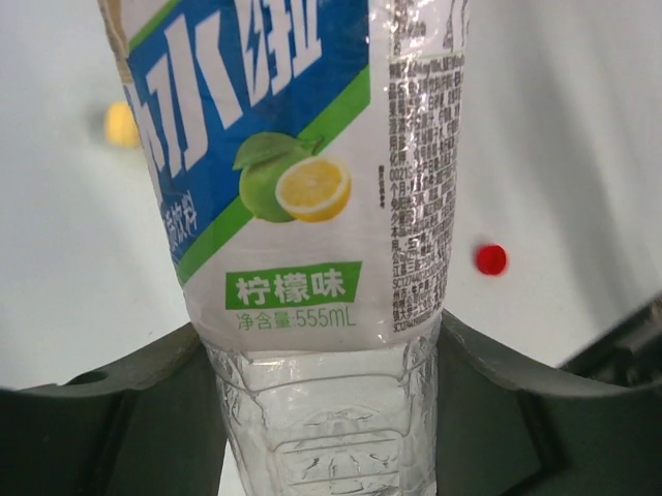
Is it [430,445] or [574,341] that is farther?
[574,341]

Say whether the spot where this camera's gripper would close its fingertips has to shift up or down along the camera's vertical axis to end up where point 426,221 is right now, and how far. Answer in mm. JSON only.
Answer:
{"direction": "up", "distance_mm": 23}

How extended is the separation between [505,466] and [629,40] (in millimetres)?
648

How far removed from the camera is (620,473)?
4.6cm

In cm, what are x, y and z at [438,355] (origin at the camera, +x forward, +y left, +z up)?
(10.8, -2.8, -2.8)

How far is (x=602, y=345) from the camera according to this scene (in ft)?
1.586

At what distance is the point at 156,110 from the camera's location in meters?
0.065

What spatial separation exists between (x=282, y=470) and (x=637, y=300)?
0.567 meters

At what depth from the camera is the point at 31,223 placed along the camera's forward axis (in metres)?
0.278

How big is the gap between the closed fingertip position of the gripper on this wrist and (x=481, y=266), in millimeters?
304

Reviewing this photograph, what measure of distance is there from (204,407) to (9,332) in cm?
25.6

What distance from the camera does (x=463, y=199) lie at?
41.2 cm

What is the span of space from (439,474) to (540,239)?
39.9cm

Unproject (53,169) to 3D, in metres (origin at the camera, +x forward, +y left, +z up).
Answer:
(0.285, 0.200, 0.058)

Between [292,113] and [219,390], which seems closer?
[292,113]

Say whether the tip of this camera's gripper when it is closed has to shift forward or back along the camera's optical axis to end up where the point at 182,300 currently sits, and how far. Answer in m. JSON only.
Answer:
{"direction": "forward", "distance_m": 0.163}

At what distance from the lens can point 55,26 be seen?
11.36 inches

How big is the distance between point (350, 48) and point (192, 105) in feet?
0.084

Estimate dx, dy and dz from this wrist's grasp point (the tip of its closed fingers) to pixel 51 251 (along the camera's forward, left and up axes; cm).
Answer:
(13.3, 19.8, 1.7)

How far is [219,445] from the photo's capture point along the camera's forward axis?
11.3 cm

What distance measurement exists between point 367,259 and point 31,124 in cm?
31.6

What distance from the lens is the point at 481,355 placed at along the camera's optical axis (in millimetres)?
87

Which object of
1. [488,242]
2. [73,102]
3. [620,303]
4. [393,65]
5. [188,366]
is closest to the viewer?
[393,65]

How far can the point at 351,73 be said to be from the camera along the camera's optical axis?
0.061 meters

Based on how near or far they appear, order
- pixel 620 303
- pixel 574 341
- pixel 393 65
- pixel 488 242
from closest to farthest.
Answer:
pixel 393 65, pixel 488 242, pixel 574 341, pixel 620 303

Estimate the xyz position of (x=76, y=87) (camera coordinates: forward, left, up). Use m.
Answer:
(0.292, 0.189, 0.120)

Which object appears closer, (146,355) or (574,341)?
(146,355)
